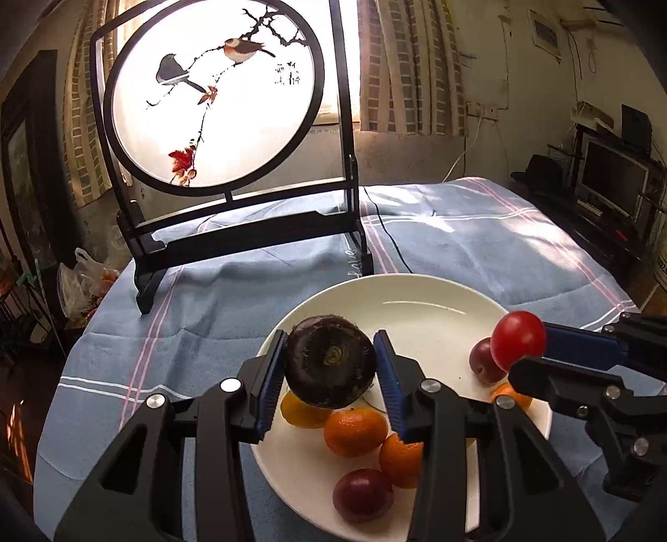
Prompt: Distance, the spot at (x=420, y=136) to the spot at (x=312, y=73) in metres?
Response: roughly 0.841 m

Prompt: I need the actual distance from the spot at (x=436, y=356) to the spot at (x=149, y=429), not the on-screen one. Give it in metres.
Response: roughly 0.229 m

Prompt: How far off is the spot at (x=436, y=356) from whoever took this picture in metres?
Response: roughly 0.217 m

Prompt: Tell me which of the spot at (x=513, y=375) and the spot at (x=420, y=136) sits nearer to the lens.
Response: the spot at (x=513, y=375)

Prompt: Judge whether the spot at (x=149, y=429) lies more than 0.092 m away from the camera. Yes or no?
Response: no

